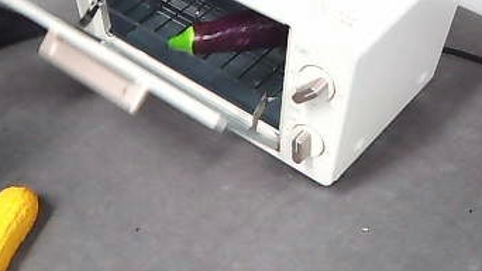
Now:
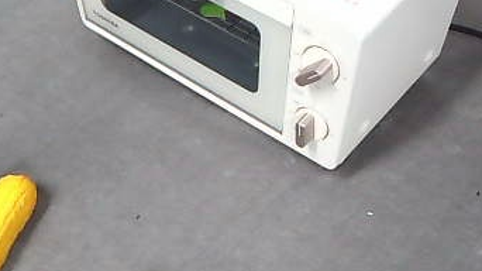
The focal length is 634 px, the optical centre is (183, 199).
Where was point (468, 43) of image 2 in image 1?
[461, 65]
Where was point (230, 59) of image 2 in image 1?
[228, 80]
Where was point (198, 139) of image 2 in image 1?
[197, 154]
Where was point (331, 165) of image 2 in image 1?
[327, 182]
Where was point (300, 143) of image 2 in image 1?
[297, 159]
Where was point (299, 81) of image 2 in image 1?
[296, 98]
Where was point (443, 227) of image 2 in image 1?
[436, 243]
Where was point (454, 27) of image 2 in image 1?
[447, 50]
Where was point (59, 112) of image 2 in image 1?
[62, 127]
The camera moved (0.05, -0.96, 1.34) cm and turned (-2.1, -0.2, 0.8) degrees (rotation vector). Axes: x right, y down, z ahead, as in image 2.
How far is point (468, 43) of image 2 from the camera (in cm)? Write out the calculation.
Match in image 1: (461, 65)
Lens distortion: small
Without the rotation = (461, 65) rotated by (2.1, 0.2, -0.8) degrees = (464, 36)
Disparity in y = 36 - 43 = -7 px, too small to triangulate
Estimated depth ≈ 74.9 cm
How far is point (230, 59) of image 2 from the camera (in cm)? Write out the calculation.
Match in image 1: (228, 80)
Lens distortion: small
Without the rotation = (228, 80) rotated by (2.1, 0.2, -0.8) degrees = (229, 55)
Disparity in y = 55 - 59 = -4 px, too small to triangulate
Estimated depth ≈ 62.3 cm
